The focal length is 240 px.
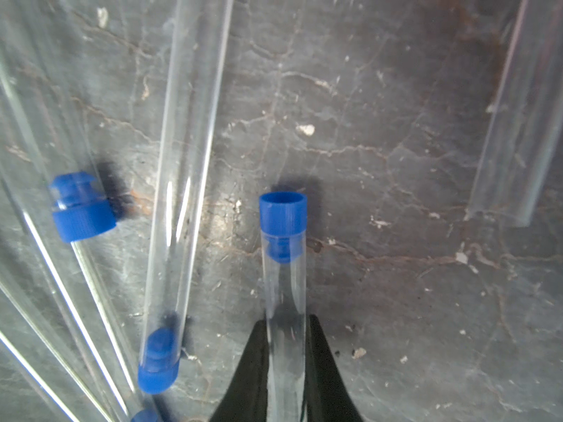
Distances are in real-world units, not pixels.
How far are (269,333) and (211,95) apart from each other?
89mm

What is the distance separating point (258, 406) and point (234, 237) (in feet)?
0.169

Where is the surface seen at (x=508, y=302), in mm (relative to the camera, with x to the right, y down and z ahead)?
(89, 33, 92)

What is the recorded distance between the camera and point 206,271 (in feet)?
0.316

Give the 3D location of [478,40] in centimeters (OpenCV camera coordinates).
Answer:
(5.9, -4.7, 6.8)

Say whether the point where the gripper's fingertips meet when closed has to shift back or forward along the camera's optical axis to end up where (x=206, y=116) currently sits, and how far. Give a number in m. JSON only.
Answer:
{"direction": "back", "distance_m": 0.018}

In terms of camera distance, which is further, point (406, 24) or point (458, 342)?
point (458, 342)

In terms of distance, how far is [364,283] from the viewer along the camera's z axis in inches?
3.67

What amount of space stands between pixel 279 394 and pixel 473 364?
0.279 feet

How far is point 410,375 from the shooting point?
10.5cm

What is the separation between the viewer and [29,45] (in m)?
0.076

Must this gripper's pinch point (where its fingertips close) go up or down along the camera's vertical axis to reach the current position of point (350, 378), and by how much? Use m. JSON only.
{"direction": "down", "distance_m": 0.022}

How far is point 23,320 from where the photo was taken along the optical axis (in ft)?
0.358

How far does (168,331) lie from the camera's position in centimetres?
10.1

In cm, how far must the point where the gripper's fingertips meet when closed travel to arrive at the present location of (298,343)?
0.9

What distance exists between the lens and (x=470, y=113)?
74mm

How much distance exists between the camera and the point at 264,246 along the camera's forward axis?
8.9 cm

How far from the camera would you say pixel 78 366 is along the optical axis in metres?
0.115

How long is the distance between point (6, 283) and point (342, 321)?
0.475 feet

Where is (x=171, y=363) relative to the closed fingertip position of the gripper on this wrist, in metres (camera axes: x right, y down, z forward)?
(-0.047, 0.010, 0.002)

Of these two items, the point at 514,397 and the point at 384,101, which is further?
the point at 514,397

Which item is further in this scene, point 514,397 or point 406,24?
point 514,397

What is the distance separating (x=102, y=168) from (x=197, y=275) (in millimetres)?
51

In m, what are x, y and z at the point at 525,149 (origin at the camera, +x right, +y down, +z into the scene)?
(0.080, -0.019, 0.076)

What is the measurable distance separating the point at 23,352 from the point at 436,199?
0.191m
